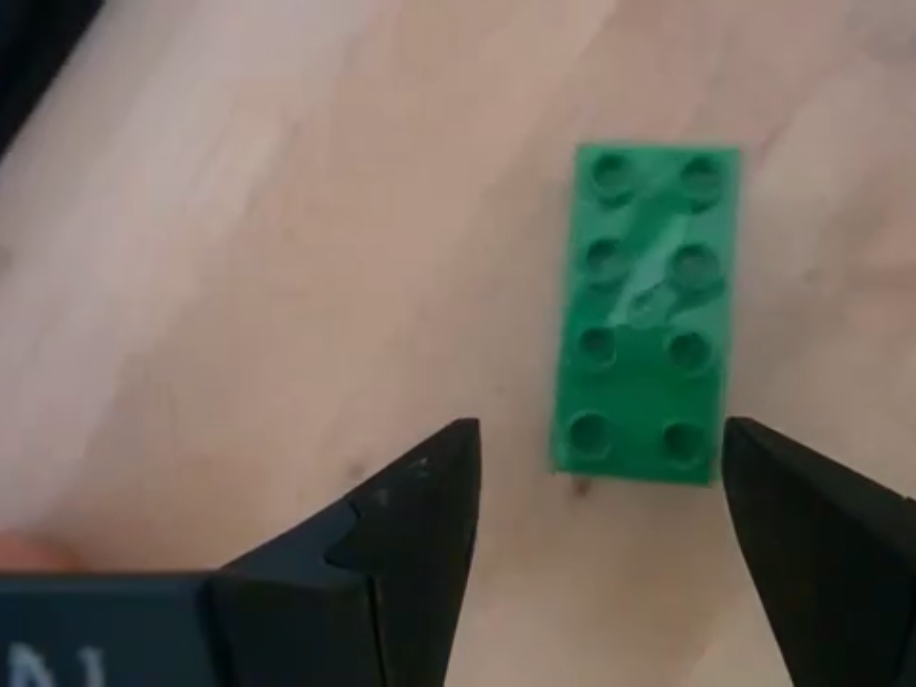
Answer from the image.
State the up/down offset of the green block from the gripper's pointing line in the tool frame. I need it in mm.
14 mm up.
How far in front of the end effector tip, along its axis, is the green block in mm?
11 mm.
